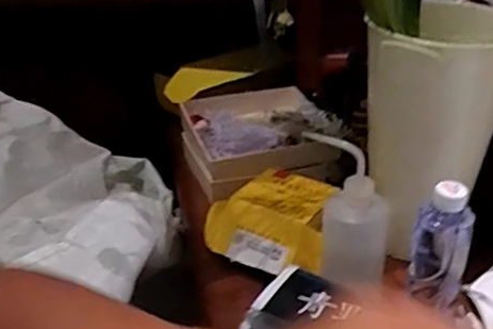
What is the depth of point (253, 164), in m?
0.900
